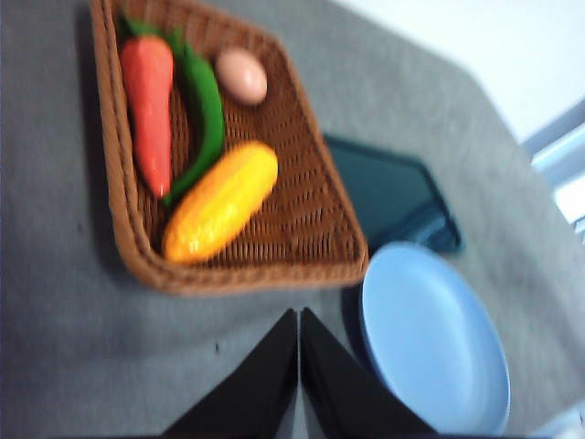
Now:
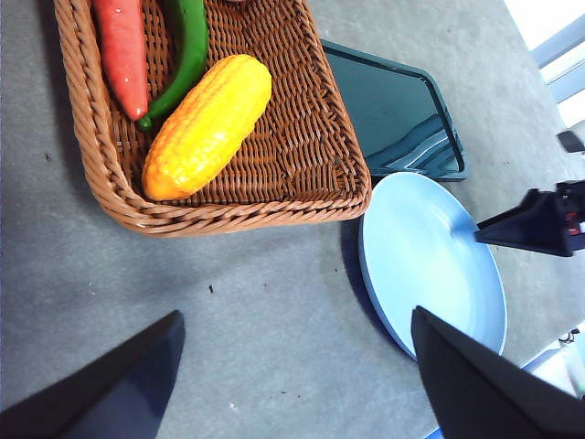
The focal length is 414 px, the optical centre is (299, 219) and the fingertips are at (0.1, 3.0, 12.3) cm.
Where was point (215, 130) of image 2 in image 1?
[227, 206]
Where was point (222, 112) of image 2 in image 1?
[234, 192]
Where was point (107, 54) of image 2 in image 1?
[138, 145]
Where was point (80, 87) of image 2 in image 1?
[116, 169]
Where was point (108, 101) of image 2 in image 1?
[136, 181]
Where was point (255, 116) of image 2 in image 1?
[262, 196]
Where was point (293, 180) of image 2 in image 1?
[296, 248]
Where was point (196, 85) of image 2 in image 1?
[213, 170]
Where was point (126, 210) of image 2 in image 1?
[146, 271]
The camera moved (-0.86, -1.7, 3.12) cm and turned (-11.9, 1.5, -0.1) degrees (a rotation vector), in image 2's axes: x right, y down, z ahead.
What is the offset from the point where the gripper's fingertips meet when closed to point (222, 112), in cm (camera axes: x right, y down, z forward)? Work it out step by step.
Same point in image 1: (234, 192)
Lens distortion: small, but there's too little parallax to triangulate reliably
Depth by eye ≈ 26.5 cm
Right of the camera = (x - centre x) × depth / focal length = (222 - 299) × 26.5 / 414 = -4.9 cm
Down from the camera = (y - centre y) × depth / focal length = (112 - 219) × 26.5 / 414 = -6.8 cm
Offset = (right, down, depth) - fingertips = (-4.9, -6.8, 26.5) - (0.1, 3.0, 12.3) = (-5.0, -9.8, 14.2) cm
If I closed now, would that point be between the fingertips? no
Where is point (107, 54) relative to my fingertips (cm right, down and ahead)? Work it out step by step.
Same point in image 1: (138, 145)
Lens distortion: small
Without the rotation = (138, 145) rotated by (11.9, -1.5, 0.1) degrees = (115, 50)
Shift in x = 115 - 107 = 8 px, too small to triangulate
Depth by eye ≈ 25.6 cm
Right of the camera = (x - centre x) × depth / focal length = (107 - 299) × 25.6 / 414 = -11.9 cm
Down from the camera = (y - centre y) × depth / focal length = (54 - 219) × 25.6 / 414 = -10.2 cm
Offset = (right, down, depth) - fingertips = (-11.9, -10.2, 25.6) - (0.1, 3.0, 12.3) = (-12.0, -13.2, 13.3) cm
If I closed now, would that point be between the fingertips? no
